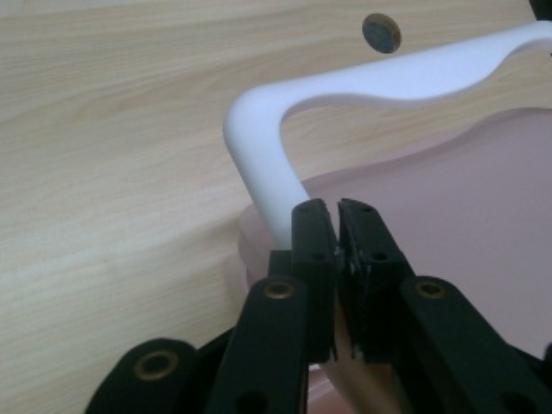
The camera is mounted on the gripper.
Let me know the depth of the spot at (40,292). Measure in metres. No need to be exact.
~0.29 metres
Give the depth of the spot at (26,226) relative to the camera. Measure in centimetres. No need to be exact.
~29 centimetres
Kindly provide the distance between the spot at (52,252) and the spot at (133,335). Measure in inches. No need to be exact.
~4 inches
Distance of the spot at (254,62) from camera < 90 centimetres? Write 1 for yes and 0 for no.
1
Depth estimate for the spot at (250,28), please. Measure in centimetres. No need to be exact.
~37 centimetres
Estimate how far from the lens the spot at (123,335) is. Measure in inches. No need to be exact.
~12 inches
